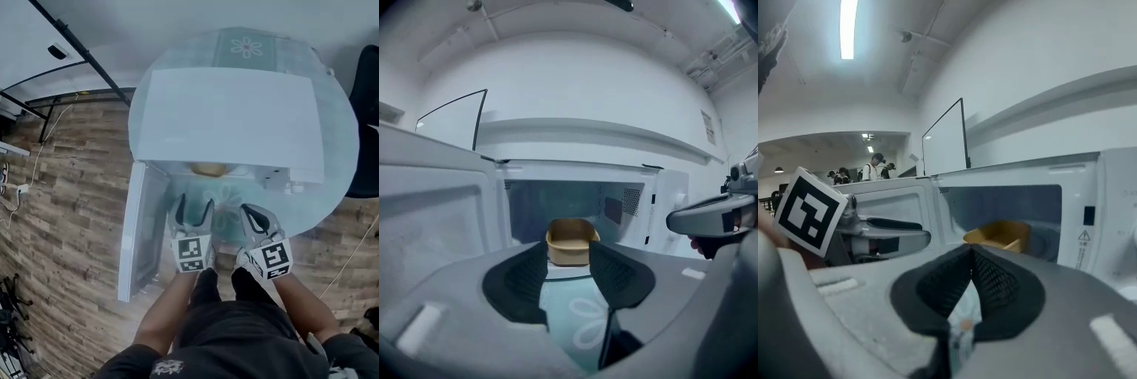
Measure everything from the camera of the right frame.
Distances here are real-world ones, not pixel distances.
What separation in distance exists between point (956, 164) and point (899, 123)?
2.213 metres

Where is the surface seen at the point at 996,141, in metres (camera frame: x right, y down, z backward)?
(0.458, -0.454, -1.090)

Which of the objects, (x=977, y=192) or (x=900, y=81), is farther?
(x=900, y=81)

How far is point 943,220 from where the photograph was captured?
1.188 ft

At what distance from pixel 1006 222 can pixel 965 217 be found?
0.138 meters

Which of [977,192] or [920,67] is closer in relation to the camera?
[977,192]

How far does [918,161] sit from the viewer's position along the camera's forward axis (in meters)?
2.948

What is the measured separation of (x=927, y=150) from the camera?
1932 millimetres

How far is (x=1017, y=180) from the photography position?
15.7 centimetres

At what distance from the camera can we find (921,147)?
283.8 cm

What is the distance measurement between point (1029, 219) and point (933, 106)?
2.256 meters

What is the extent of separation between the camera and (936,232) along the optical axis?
1.171 ft

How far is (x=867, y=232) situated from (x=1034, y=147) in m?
1.040

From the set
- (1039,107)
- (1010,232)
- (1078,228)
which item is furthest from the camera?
(1039,107)

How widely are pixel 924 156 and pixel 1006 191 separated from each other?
1759mm

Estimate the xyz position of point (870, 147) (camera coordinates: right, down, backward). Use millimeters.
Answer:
(-3485, -1778, -5240)

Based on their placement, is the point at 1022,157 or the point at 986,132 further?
the point at 986,132

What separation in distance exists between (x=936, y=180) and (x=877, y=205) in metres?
0.156

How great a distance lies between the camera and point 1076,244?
9.8 centimetres

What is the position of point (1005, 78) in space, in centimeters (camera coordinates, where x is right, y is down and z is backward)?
(42.6, -89.8, -73.0)

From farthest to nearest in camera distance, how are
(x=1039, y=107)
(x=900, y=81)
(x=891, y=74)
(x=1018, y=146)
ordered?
(x=900, y=81)
(x=891, y=74)
(x=1018, y=146)
(x=1039, y=107)

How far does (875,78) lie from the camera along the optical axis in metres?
2.031

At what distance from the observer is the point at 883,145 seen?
511.0 cm
